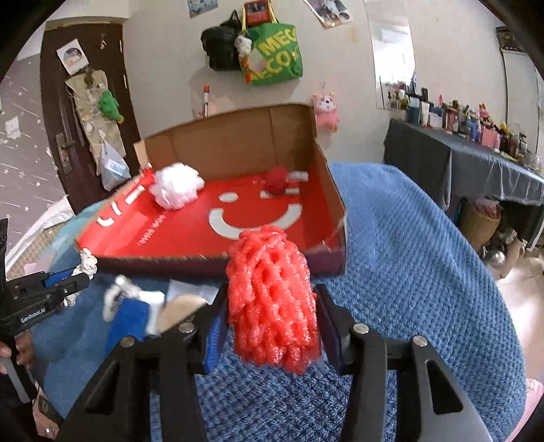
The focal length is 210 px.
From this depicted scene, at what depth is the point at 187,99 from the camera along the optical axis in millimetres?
1105

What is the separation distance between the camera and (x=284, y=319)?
8.3cm

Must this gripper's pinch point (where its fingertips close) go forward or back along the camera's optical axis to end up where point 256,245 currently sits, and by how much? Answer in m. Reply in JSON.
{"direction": "back", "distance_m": 0.026}

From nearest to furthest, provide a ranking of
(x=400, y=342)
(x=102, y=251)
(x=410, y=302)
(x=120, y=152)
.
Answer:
(x=400, y=342) < (x=410, y=302) < (x=102, y=251) < (x=120, y=152)

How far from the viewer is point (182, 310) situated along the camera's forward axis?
0.521 ft

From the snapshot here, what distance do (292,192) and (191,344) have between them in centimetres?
29.5

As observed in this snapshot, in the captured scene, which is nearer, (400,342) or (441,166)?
(400,342)

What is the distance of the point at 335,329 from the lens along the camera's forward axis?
7.5 centimetres

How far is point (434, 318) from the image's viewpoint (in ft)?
0.422

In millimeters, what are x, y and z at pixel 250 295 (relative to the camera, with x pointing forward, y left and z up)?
(90, 10, -26)

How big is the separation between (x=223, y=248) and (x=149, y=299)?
10.4cm

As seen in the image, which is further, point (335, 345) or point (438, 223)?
point (438, 223)

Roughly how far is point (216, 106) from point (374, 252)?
1329 millimetres

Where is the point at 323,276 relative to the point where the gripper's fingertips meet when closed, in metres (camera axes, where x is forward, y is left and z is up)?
(0.062, -0.048, -0.002)

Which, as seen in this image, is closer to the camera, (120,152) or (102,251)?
(102,251)

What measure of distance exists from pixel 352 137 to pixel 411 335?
1.301 meters

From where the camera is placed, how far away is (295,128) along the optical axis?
0.334m

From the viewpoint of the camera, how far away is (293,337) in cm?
8.0

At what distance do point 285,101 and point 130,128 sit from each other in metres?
1.175

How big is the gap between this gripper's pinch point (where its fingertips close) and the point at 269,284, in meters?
0.040

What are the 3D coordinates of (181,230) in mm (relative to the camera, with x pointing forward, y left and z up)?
(281, 132, 8)

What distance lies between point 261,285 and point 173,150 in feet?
1.304

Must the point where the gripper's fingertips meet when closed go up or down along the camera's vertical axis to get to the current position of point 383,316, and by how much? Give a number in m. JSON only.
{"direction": "down", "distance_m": 0.030}

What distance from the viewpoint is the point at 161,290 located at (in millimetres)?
199

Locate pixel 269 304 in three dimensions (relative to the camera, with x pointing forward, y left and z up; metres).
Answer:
(0.085, 0.001, -0.029)

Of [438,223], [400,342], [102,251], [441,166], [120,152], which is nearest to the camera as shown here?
[400,342]

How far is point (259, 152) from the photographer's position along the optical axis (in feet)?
1.207
